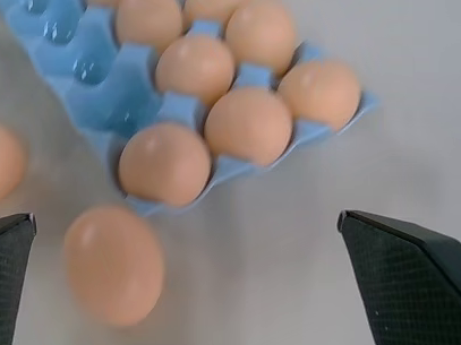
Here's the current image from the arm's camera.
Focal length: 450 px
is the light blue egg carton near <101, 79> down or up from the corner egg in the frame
up
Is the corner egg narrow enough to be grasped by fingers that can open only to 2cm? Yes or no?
no
